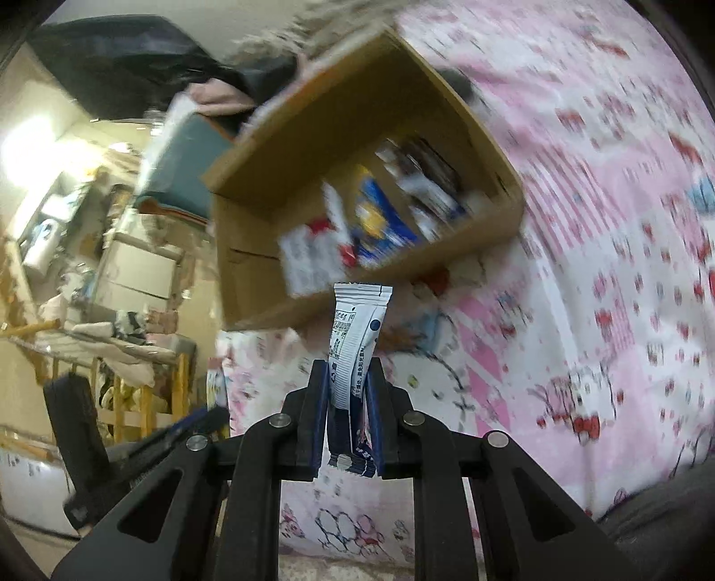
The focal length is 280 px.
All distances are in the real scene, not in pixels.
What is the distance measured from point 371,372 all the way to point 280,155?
0.269 meters

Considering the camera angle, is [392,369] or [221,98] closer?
[392,369]

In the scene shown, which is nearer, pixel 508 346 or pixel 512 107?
pixel 508 346

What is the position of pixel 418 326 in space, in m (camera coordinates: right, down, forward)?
(0.063, 0.025, 0.236)

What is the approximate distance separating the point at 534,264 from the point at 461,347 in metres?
0.090

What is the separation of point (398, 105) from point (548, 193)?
174mm

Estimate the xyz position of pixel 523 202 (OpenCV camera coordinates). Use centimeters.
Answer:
(10.3, -5.6, 13.0)

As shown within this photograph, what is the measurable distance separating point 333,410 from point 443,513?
0.069 metres

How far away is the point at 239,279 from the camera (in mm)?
296

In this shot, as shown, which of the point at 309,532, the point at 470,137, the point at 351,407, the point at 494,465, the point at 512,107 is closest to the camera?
the point at 494,465

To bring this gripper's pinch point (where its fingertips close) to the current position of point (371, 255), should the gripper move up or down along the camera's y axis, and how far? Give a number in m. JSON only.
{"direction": "up", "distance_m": 0.074}

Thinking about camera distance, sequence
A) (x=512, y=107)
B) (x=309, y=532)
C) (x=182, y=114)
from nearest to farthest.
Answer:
(x=512, y=107) → (x=309, y=532) → (x=182, y=114)

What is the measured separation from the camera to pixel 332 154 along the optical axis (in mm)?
297

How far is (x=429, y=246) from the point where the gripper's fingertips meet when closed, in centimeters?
8.9

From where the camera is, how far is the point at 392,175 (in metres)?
0.271

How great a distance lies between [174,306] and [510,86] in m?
2.733

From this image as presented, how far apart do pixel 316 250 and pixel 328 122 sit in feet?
0.470

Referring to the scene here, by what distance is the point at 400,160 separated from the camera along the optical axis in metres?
0.250

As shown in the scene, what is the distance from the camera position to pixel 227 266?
0.288m

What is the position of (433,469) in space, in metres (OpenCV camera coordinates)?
(0.021, 0.041, 0.055)

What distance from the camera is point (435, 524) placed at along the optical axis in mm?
39

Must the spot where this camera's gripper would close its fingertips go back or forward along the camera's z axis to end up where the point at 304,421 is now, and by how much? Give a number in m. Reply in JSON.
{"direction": "back", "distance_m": 0.052}

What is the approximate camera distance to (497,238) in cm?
18.9

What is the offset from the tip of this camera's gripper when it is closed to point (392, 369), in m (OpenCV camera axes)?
(0.040, 0.028, 0.110)

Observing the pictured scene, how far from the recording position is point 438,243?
0.525ft

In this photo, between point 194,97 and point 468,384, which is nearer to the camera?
point 468,384

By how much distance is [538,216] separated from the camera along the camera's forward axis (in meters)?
0.181
